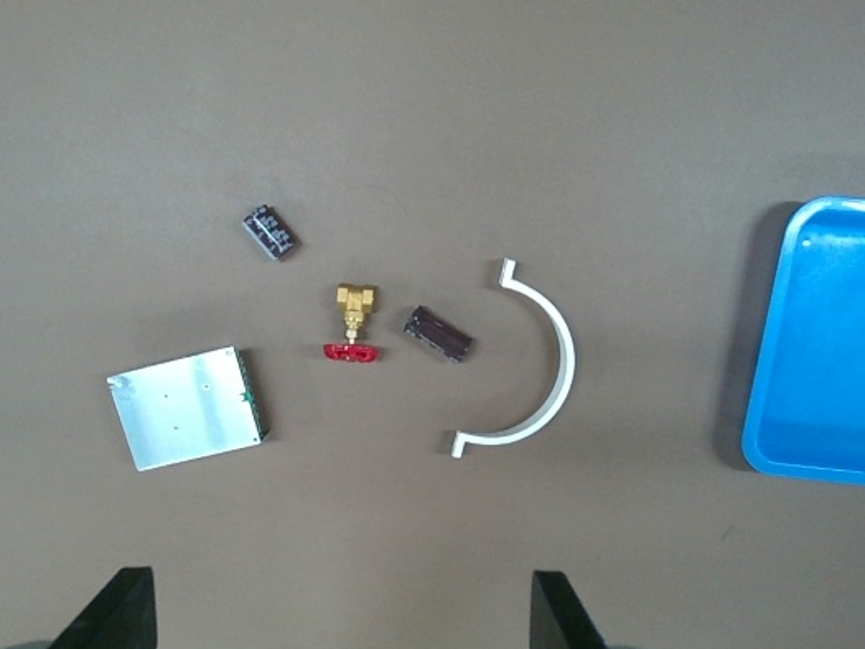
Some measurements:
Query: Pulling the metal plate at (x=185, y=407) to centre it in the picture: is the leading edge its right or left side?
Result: Right.
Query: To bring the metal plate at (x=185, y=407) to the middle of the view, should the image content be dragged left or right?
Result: Right.
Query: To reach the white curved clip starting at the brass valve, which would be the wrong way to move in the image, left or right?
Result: Left.
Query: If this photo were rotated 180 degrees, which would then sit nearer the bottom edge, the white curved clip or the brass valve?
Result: The brass valve.
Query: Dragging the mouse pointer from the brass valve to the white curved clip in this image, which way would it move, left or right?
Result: Right.
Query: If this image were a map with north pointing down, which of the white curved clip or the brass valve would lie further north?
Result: The white curved clip.
